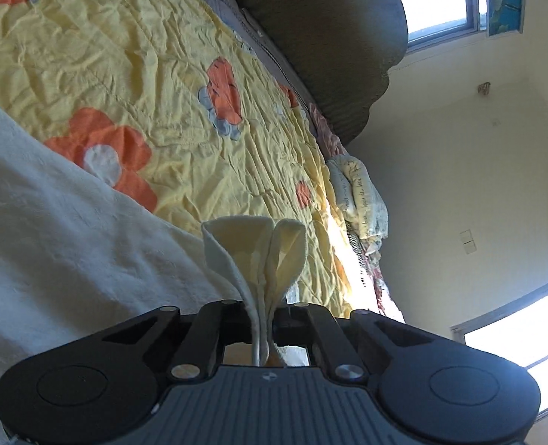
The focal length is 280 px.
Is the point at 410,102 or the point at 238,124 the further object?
the point at 410,102

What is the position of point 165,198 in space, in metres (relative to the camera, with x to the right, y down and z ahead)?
(-0.085, -0.019, 0.207)

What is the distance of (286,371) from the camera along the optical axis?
0.06 meters

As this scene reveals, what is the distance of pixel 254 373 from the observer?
0.201 feet

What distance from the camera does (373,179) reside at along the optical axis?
208.7 cm

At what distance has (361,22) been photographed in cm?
117.7

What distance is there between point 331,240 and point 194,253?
1.442ft

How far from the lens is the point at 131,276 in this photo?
14.8 cm

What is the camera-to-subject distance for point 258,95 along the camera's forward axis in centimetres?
53.4

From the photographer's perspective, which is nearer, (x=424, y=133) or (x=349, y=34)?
(x=349, y=34)

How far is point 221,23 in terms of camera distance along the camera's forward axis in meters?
0.50

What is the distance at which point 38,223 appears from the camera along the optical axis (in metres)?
0.10

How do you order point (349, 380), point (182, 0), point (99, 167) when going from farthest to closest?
point (182, 0)
point (99, 167)
point (349, 380)

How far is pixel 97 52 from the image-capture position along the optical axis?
173 mm

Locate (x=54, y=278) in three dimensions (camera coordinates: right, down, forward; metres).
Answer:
(-0.109, 0.028, 0.105)

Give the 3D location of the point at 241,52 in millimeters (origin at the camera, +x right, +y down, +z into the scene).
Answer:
(-71, -385, 546)

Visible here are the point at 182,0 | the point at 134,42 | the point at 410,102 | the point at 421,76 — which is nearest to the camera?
the point at 134,42

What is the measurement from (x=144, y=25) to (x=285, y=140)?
0.38 metres

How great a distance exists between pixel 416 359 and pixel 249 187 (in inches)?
12.37

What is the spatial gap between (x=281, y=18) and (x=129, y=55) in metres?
1.26

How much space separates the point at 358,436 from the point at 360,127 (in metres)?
2.30

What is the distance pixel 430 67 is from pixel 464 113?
595mm

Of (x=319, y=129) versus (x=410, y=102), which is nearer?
(x=319, y=129)
